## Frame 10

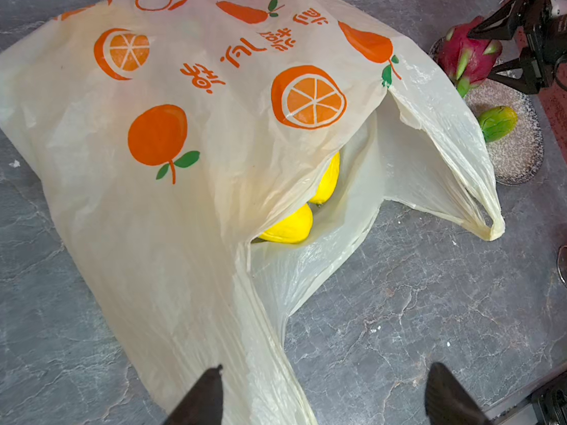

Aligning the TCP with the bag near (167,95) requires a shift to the left.
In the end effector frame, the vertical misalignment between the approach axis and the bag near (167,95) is 34 mm up.
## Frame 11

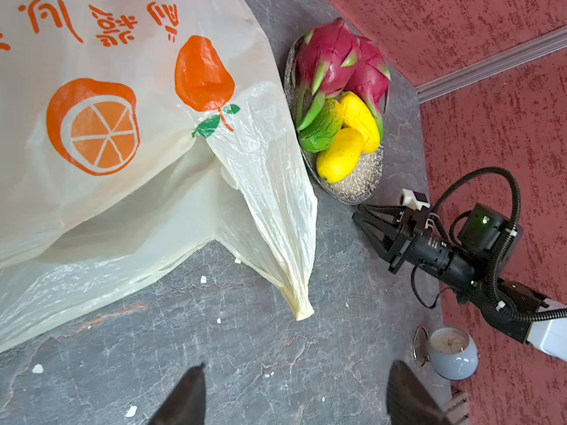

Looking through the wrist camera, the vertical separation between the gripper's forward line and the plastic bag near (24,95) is 49 mm up.
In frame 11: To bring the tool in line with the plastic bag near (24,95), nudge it left.
